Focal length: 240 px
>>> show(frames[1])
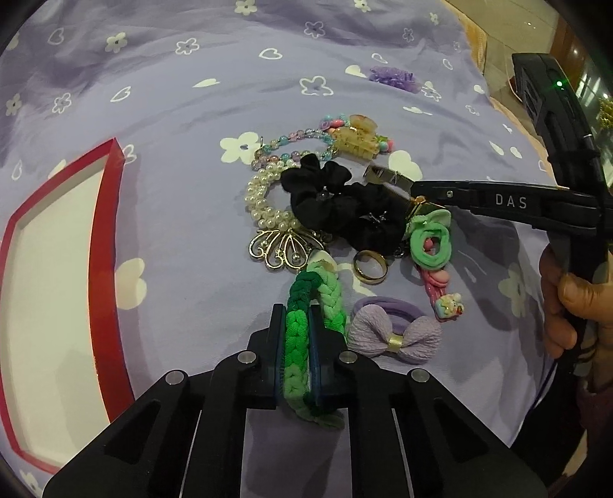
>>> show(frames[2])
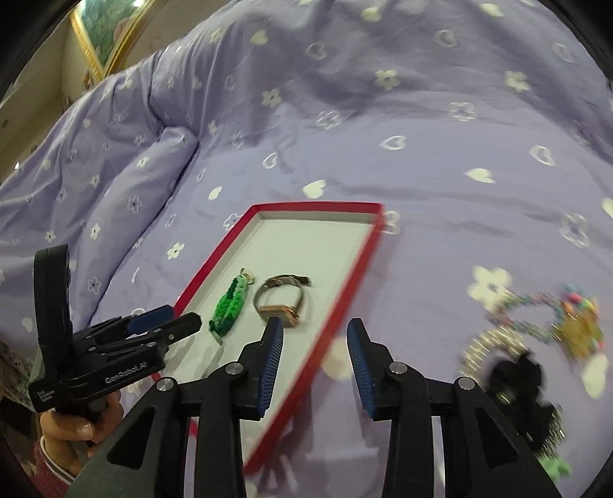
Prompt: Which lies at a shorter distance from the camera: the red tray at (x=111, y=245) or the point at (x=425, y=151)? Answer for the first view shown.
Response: red tray at (x=111, y=245)

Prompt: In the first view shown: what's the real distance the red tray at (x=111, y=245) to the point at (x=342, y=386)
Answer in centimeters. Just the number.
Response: 17.3

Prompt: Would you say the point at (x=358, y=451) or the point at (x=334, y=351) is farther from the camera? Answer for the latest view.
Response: point at (x=334, y=351)

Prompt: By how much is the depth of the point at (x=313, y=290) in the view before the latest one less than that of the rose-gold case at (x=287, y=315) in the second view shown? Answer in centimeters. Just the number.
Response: 8.9

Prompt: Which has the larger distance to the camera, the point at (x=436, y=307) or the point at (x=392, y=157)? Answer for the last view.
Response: point at (x=392, y=157)

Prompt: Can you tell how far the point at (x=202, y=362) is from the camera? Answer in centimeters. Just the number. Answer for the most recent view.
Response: 22.9

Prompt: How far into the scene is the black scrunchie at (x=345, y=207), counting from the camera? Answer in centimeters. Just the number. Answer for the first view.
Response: 12.8

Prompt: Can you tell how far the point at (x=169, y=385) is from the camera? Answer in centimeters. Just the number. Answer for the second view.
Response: 6.2

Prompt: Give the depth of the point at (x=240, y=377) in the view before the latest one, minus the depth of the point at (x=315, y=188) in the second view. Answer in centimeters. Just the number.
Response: -28.6

